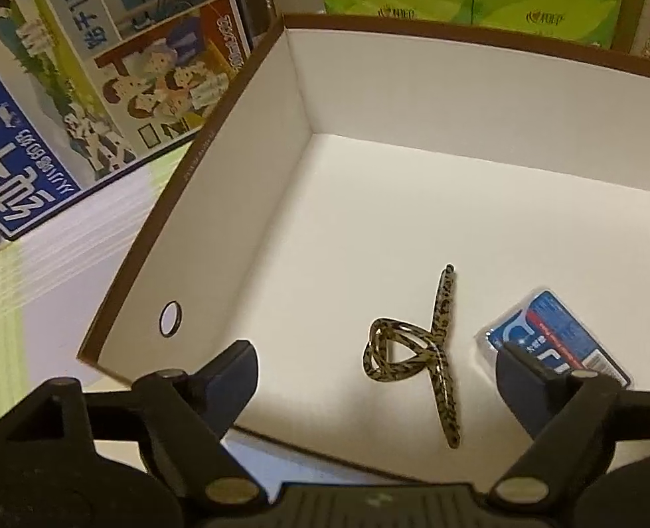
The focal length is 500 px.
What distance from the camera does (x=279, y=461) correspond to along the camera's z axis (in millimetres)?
276

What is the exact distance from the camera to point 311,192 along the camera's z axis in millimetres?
367

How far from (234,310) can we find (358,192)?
124 millimetres

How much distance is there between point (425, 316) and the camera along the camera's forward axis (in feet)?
0.998

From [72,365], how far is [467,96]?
0.342m

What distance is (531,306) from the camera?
0.861 ft

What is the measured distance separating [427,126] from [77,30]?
266mm

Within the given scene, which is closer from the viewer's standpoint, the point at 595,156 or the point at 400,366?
the point at 400,366

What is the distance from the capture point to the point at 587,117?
28.0 centimetres

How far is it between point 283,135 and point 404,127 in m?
0.089

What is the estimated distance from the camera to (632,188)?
31.7 cm

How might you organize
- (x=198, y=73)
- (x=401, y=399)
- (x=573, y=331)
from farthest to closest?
(x=198, y=73)
(x=401, y=399)
(x=573, y=331)

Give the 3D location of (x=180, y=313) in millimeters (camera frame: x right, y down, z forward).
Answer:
(-82, 28, 270)

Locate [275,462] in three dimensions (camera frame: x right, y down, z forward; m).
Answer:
(-0.031, 0.118, 0.276)

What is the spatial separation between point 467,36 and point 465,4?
5.38 inches

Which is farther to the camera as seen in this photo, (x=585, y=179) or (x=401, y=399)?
(x=585, y=179)

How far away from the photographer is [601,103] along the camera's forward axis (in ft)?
0.876

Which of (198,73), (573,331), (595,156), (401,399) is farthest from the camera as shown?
(198,73)

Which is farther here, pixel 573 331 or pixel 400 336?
pixel 400 336

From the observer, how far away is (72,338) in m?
0.342

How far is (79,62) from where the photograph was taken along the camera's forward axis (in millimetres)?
309

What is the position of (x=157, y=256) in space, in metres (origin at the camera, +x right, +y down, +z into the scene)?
(-0.084, -0.003, 0.237)

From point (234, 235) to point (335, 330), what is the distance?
0.088m
